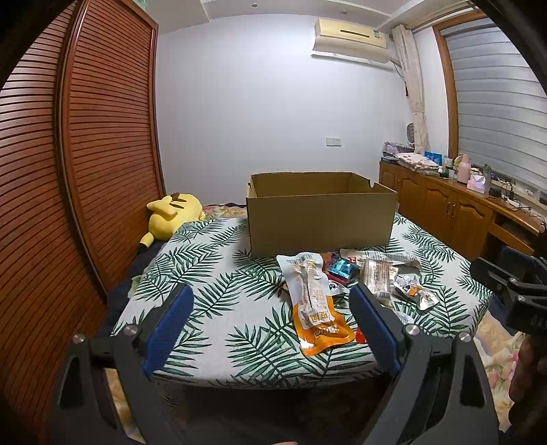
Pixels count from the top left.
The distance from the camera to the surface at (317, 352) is 0.21 m.
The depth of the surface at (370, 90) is 1.82 m.
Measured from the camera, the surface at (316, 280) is 0.29 m away.
